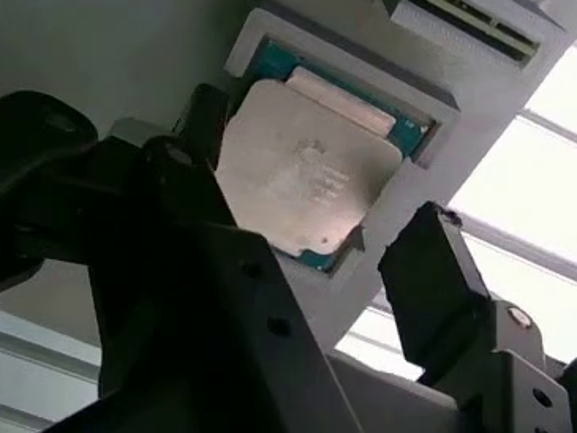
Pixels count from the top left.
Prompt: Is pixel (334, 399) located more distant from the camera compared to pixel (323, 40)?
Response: no

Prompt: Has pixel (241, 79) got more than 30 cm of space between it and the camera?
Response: no

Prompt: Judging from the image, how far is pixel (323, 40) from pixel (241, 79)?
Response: around 2.4 cm

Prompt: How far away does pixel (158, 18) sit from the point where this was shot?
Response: around 15.4 cm

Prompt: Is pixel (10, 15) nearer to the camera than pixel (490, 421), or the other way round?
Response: pixel (490, 421)

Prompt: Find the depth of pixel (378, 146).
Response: around 15.6 cm

